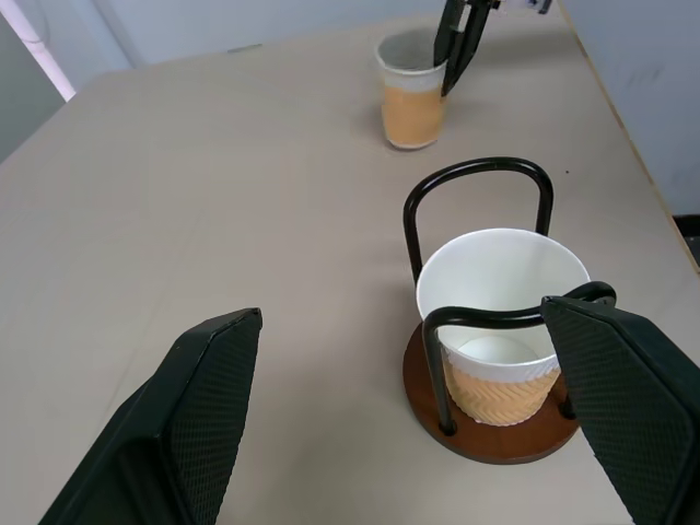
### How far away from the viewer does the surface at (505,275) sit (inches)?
8.6 in or so.

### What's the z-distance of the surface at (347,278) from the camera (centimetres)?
It's 30.6 cm away.

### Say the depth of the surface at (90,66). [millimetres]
815 mm from the camera.

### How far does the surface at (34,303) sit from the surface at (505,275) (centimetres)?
My estimate is 37.7 cm.

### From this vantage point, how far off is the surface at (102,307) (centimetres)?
It's roughly 34.2 cm from the lens.

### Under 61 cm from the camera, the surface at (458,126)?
Yep.

